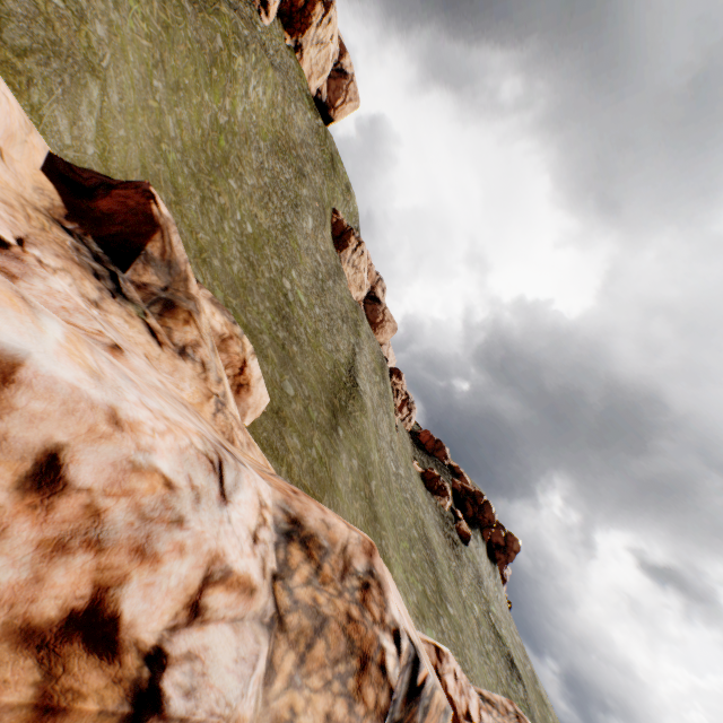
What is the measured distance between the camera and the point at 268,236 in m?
33.4

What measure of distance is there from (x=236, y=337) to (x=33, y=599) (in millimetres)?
13654

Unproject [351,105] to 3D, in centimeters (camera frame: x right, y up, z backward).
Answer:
(-200, 5331, -7531)

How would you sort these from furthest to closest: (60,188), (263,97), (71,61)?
(263,97) > (71,61) > (60,188)

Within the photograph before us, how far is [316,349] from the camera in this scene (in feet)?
109

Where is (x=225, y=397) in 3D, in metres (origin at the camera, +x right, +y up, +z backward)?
(-4.27, -1.12, -11.33)

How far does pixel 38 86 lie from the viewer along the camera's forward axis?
11.5 meters

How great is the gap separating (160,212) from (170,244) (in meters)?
1.14

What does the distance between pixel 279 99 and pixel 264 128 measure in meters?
10.9

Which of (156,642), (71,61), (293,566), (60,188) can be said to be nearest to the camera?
(156,642)

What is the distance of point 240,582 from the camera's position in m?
4.32

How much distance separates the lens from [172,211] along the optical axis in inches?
758

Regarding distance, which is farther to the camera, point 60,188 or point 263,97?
point 263,97

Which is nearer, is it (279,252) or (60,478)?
(60,478)

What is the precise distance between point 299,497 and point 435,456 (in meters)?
67.6

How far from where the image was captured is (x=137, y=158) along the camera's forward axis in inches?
649

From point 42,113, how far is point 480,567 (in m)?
65.4

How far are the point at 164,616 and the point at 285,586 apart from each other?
217 cm

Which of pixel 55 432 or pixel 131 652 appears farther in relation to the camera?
pixel 131 652

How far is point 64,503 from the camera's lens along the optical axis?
275 cm

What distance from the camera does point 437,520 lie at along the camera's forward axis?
171 feet

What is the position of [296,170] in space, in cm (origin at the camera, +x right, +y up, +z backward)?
(-870, 2566, -4844)

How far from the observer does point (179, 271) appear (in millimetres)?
12609
